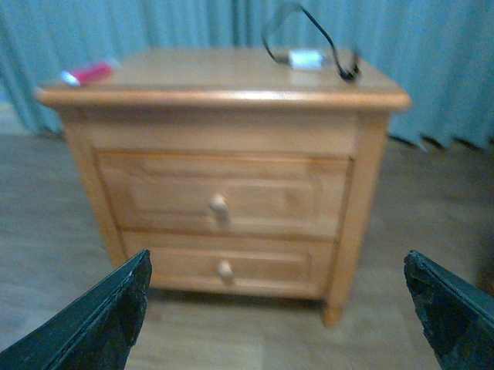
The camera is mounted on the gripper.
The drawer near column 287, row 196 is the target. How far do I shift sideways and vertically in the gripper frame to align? 52mm right; 178mm down.
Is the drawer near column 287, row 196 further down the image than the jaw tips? No.
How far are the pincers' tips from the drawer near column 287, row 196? Approximately 376mm.
